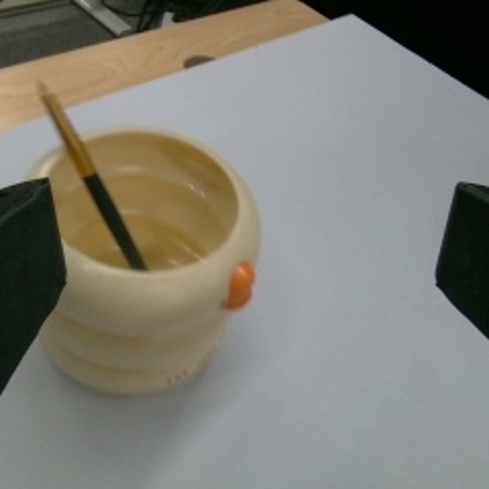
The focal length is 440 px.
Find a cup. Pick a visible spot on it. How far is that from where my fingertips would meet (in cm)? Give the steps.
Where the fingertips would meet: pixel (245, 225), depth ~ 10.8 cm
Cup: pixel (135, 329), depth ~ 16.3 cm
Forward = object depth - fingertip depth = 16.3 - 10.8 = 5.5 cm
Right of the fingertips ~ -3.8 cm
Down from the fingertips ~ 3.6 cm
Total distance = sqrt(forward**2 + right**2 + down**2) = sqrt(5.5**2 + (-3.8)**2 + 3.6**2) = 7.6 cm
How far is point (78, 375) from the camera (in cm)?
20.8
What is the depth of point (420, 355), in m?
0.278
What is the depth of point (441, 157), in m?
0.424
